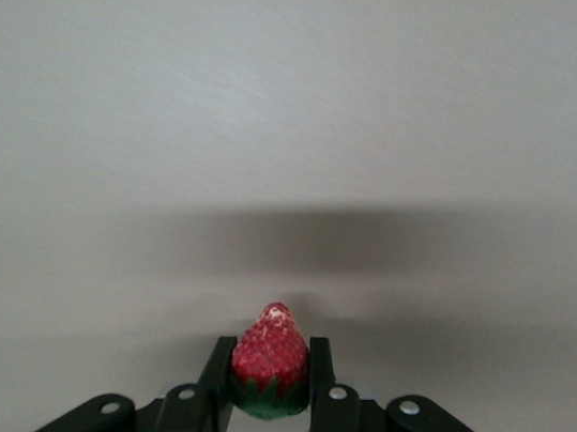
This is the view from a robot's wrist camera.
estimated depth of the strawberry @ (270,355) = 13.9 cm
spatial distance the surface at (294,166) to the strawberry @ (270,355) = 8.5 cm
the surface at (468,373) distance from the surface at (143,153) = 18.6 cm
